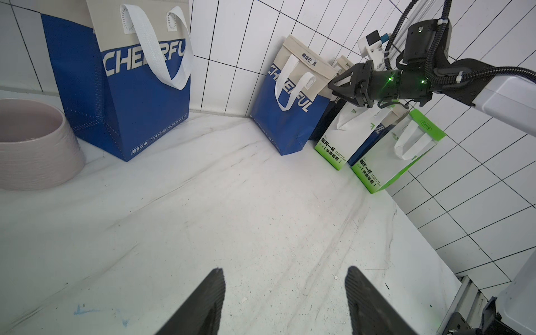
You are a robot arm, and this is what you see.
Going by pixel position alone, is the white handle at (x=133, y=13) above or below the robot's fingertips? Above.
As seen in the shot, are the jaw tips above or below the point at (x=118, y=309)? Above.
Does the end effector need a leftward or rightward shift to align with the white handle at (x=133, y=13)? Left.
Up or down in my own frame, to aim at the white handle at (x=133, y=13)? Up.
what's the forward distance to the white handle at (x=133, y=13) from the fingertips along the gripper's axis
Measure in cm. 25.7 centimetres.
